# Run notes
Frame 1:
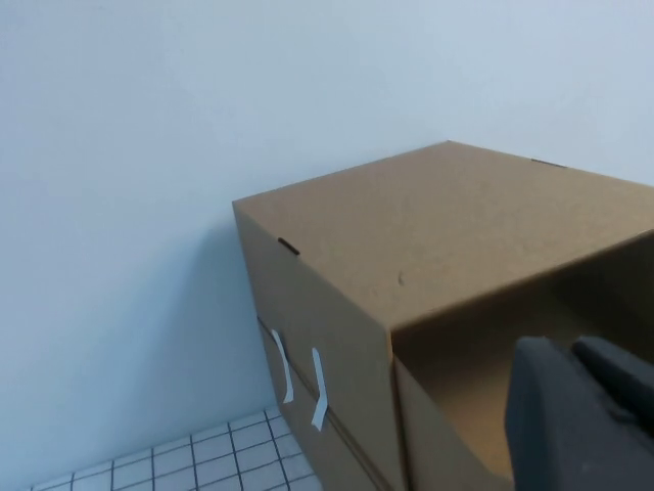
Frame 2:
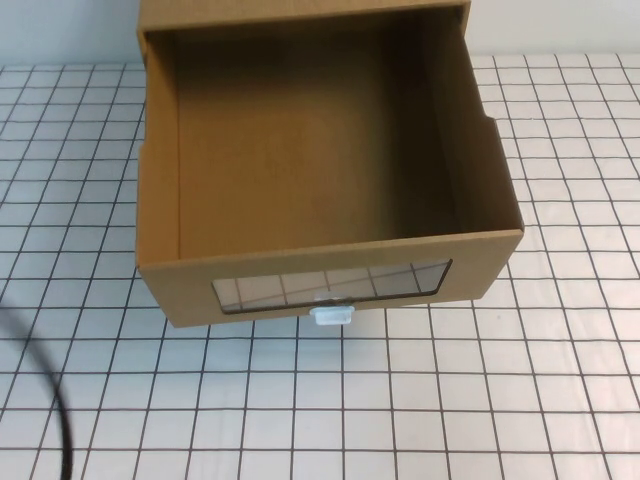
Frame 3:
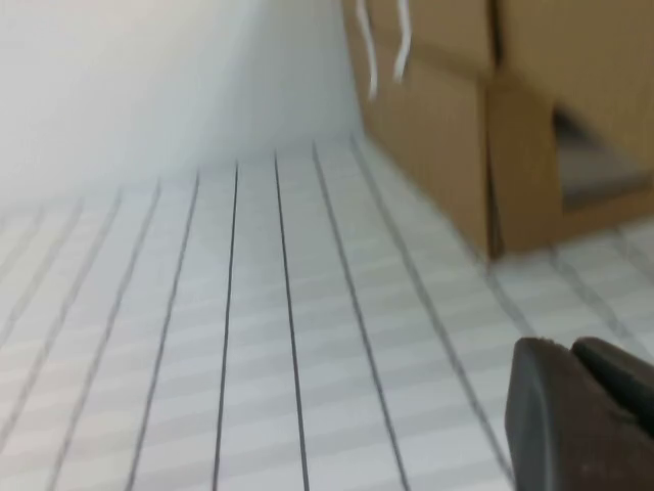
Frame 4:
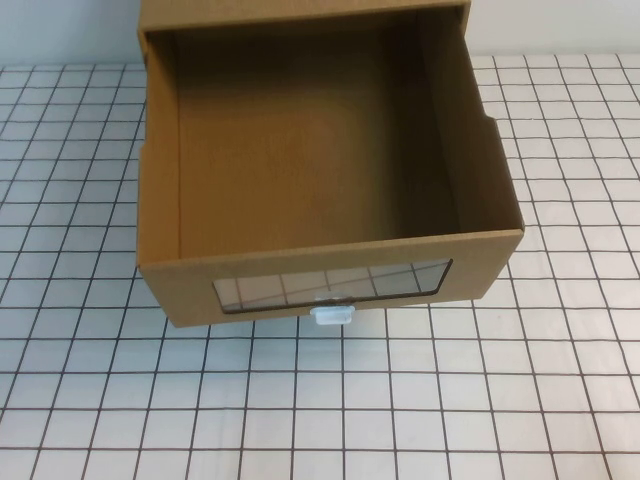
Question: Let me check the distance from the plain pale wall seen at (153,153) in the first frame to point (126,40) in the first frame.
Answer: I'd say 10.8 cm.

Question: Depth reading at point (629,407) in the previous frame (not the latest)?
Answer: Maybe 9.0 cm.

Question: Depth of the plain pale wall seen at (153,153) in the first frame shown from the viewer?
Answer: Looks like 62.4 cm.

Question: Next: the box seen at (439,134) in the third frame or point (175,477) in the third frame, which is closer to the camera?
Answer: Point (175,477) in the third frame.

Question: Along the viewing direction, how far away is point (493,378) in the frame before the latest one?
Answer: The depth is 33.9 cm.

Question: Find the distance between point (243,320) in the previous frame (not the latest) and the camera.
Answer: I'd estimate 44.7 cm.

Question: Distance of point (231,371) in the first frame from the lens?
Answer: I'd say 74.4 cm.

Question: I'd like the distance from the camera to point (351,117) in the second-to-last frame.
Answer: Approximately 73.5 cm.

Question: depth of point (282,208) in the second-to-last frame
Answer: Its depth is about 59.9 cm.

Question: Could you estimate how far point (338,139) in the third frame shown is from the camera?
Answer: Approximately 72.3 cm.

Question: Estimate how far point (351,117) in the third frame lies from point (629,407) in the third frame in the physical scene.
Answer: About 67.0 cm.

